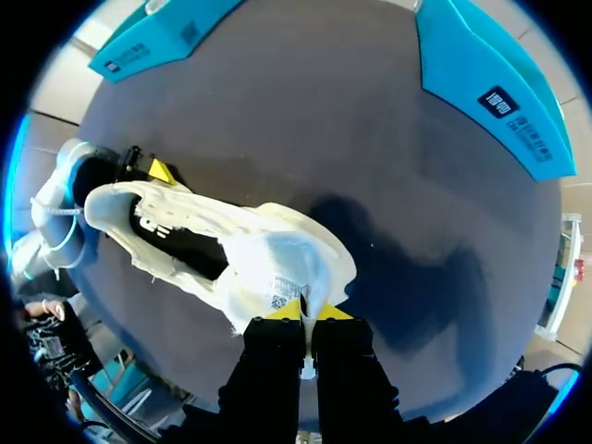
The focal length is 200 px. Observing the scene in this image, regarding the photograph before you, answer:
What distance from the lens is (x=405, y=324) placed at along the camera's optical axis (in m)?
0.214

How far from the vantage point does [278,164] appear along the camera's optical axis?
20.9 centimetres

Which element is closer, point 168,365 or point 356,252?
point 356,252

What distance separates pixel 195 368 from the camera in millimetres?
228

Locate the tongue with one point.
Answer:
[278, 268]

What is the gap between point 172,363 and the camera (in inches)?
9.07

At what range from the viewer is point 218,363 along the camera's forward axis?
0.225m

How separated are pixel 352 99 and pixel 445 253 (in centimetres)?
23.1

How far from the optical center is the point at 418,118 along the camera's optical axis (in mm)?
200

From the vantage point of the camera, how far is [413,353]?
8.47 inches

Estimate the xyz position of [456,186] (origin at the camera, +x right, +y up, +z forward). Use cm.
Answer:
(19.9, 5.5, 20.3)

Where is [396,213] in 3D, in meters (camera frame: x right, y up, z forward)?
(0.100, 0.016, 0.208)

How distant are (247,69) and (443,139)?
11.55 inches

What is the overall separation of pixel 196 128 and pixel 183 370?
0.410 meters

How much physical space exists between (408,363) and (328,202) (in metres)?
0.272

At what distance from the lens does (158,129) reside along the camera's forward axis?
0.209 meters

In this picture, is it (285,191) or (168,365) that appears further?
(168,365)

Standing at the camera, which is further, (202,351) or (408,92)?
(202,351)
